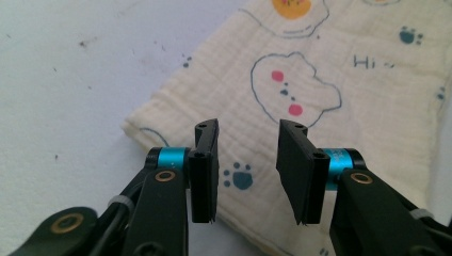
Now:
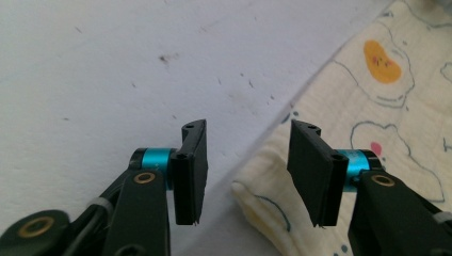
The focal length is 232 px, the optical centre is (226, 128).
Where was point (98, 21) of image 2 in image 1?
[26, 26]
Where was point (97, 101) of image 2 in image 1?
[26, 88]
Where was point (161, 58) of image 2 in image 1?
[81, 43]
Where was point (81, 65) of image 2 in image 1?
[12, 63]
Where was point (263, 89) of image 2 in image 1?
[173, 49]
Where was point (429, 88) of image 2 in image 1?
[343, 14]
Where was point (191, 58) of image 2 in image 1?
[107, 38]
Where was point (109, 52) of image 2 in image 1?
[36, 49]
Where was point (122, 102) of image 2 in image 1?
[46, 85]
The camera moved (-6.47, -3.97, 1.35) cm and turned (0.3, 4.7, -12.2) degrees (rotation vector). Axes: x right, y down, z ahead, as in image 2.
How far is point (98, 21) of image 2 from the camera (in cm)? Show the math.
Same point in image 1: (26, 26)
Lens distortion: small
With the camera's turn undone = (26, 26) rotated by (-0.3, -4.7, 12.2) degrees = (20, -25)
Disparity in x = 20 - 98 = -78 px
Pixels from centre = 20 - 226 = -206 px
Depth = (focal length * move right - pixels from centre * move ahead) / disparity = (232 * (-6.47) - (-206) * 1.35) / (-78) = (-1501.04 - (-278.1)) / (-78) = -1222.94 / (-78) = 15.7 cm
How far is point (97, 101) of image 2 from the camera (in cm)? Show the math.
Same point in image 1: (26, 88)
Lens distortion: small
With the camera's turn undone = (26, 88) rotated by (-0.3, -4.7, 12.2) degrees = (5, 40)
Disparity in x = 5 - 97 = -92 px
Pixels from centre = 5 - 226 = -221 px
Depth = (focal length * move right - pixels from centre * move ahead) / disparity = (232 * (-6.47) - (-221) * 1.35) / (-92) = (-1501.04 - (-298.35)) / (-92) = -1202.69 / (-92) = 13.1 cm
